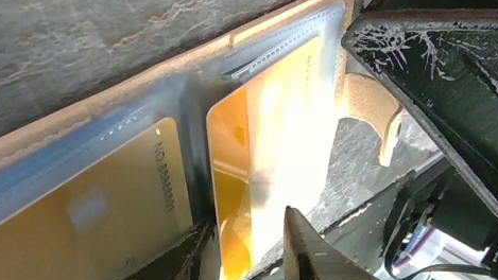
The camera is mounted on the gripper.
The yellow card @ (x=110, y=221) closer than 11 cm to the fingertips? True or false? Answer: true
